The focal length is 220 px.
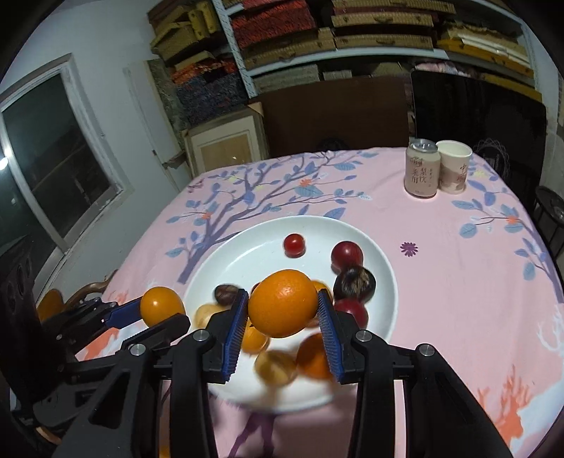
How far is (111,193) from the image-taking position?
3.465 ft

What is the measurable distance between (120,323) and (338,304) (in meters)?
0.197

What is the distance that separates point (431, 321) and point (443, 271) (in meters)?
0.074

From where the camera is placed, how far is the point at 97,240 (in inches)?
36.76

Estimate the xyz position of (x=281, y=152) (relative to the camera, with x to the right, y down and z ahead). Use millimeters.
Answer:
(-14, -541, 1260)

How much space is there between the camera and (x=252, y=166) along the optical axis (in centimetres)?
57.8

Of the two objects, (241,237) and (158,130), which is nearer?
(241,237)

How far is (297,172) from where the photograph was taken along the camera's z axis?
0.481 metres

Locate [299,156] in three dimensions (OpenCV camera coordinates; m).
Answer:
(0.041, -0.219, 0.541)

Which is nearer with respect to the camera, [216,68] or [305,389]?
[305,389]

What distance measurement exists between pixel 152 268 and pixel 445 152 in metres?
0.578

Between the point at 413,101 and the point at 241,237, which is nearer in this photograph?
the point at 241,237

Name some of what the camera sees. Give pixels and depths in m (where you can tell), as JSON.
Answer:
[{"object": "drink can", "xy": [421, 173], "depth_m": 0.292}, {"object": "orange", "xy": [283, 302], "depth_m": 0.107}, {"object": "wooden chair", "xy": [53, 303]}, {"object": "paper cup", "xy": [454, 171], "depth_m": 0.273}, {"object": "window", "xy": [53, 162]}]

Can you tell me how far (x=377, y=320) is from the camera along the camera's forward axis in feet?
0.629

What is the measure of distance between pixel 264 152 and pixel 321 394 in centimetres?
127.7

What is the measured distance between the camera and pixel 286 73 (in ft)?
3.193

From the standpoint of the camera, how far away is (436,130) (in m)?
0.788

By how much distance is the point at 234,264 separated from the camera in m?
0.312
